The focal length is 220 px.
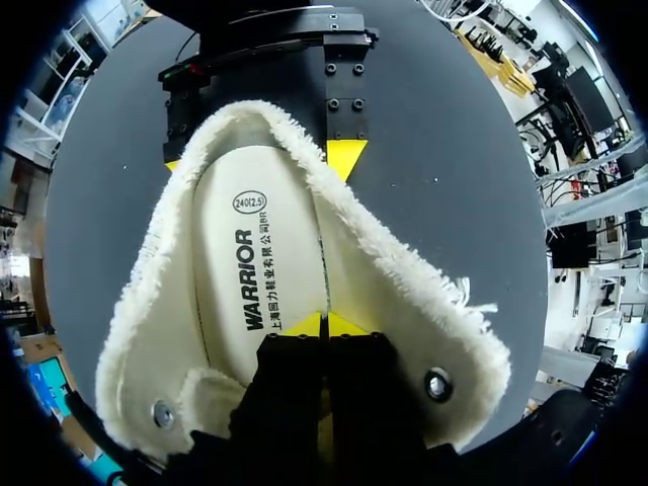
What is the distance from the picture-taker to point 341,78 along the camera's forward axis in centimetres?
8.6

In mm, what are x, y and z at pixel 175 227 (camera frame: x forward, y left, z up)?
(69, 59, 4)

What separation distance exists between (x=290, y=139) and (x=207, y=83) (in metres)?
0.091

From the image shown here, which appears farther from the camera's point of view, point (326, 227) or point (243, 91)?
point (243, 91)

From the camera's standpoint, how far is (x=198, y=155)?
0.081 meters

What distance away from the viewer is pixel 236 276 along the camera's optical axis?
9.9 centimetres

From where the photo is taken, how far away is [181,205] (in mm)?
74

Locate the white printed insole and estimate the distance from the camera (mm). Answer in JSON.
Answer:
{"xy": [252, 263], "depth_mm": 101}

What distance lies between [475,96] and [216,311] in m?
0.302

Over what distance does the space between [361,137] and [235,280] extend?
9.5 centimetres

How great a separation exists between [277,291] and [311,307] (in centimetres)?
1.9

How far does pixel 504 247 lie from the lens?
0.456 ft

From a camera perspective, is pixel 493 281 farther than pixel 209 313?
Yes

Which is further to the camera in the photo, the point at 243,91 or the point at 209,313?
the point at 243,91

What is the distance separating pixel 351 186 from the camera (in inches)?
5.13

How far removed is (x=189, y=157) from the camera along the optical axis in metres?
0.079

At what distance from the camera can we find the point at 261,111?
3.34 inches

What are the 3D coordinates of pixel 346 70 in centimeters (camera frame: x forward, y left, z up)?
(8.4, -1.1, 8.5)
